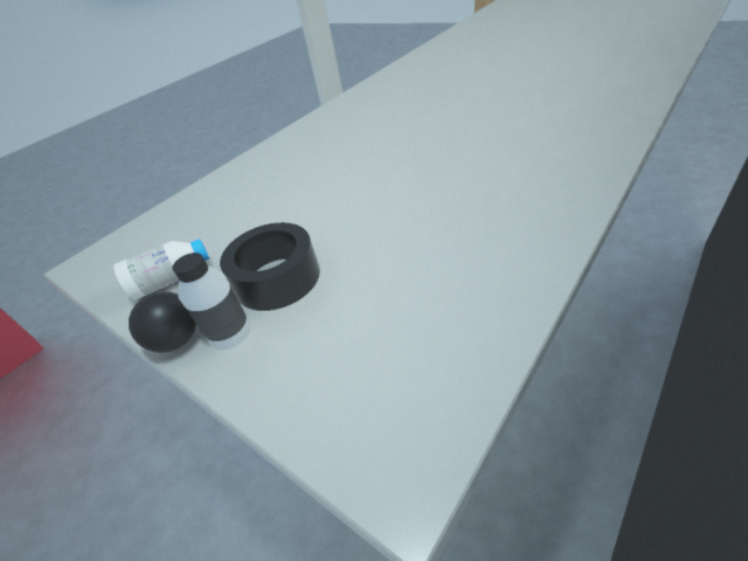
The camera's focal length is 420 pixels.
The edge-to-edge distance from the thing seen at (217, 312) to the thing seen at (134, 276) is 97 mm.
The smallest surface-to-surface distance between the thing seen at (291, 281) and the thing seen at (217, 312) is 13 mm.
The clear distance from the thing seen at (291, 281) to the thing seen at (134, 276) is 46 mm.
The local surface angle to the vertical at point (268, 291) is 0 deg.
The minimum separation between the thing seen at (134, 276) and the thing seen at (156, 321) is 61 mm.
